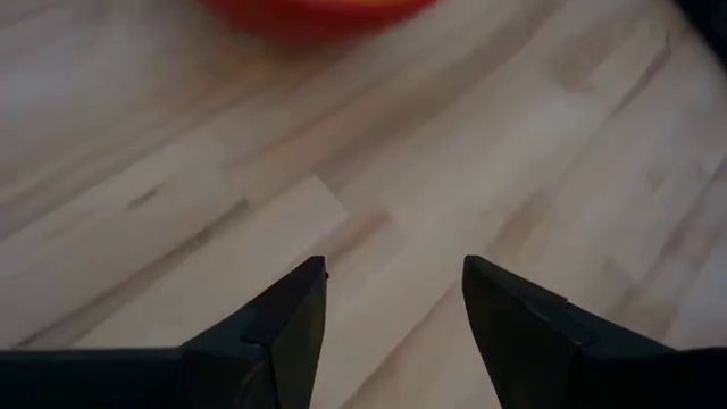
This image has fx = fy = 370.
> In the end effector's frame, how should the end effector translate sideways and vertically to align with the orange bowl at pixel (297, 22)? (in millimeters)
Left: 51 mm and up: 85 mm.
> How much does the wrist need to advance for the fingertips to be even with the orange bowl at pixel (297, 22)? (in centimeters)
14.1 cm.
